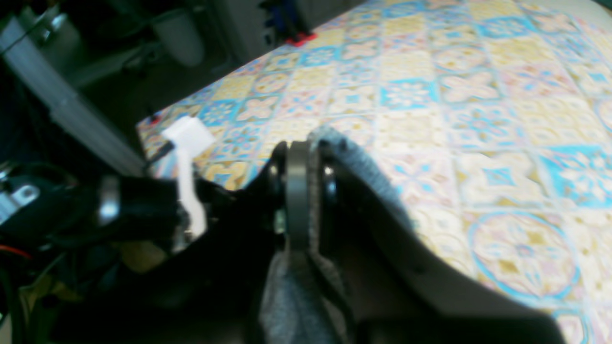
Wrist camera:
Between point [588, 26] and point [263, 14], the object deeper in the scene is point [263, 14].
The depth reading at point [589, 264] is 0.220 m.
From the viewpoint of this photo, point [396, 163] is 0.337 m away.
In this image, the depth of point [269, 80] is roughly 0.546 m.
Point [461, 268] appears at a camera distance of 0.241 m.
